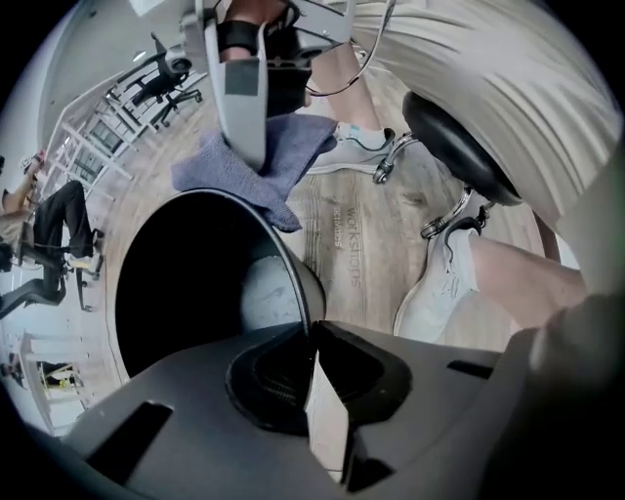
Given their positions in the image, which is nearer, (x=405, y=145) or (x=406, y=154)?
(x=405, y=145)

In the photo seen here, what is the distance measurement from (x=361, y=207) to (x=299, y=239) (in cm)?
17.6

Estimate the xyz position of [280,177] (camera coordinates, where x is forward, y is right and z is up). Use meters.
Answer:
(0.115, -0.028, 0.061)

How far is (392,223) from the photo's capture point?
336 mm

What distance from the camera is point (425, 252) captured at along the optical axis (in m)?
0.307

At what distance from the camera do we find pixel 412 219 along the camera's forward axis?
333 millimetres

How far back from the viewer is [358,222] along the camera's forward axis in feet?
1.130

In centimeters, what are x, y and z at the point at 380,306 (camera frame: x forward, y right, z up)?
(28.8, 14.2, -12.2)

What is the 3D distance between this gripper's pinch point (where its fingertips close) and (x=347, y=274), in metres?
0.215

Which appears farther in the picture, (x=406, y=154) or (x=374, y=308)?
(x=406, y=154)

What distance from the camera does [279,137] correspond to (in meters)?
0.107

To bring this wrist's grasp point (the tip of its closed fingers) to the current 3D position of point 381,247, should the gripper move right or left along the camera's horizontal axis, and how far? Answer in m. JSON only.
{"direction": "right", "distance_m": 0.148}

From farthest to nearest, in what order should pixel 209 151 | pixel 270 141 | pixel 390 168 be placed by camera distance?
1. pixel 390 168
2. pixel 270 141
3. pixel 209 151

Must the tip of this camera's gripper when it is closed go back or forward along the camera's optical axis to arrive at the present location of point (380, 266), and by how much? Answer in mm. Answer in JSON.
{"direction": "forward", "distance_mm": 202}

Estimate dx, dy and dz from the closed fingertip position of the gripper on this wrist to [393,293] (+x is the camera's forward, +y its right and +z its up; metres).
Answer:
(0.183, 0.165, -0.043)

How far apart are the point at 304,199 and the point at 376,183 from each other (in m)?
0.206

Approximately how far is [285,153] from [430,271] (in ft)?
1.023

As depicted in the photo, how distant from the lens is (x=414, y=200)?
0.346 metres

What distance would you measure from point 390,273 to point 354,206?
184 millimetres

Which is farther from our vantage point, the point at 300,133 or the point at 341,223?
the point at 341,223

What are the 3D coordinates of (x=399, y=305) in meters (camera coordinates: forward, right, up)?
(0.283, 0.187, -0.122)

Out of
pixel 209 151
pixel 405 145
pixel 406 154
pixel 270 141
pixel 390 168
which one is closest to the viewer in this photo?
pixel 209 151

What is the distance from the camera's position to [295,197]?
1.250 ft

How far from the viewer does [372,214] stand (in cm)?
34.7

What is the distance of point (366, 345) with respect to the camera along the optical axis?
0.214ft

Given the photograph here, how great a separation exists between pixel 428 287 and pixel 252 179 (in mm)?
315

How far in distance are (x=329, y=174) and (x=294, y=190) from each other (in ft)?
0.367
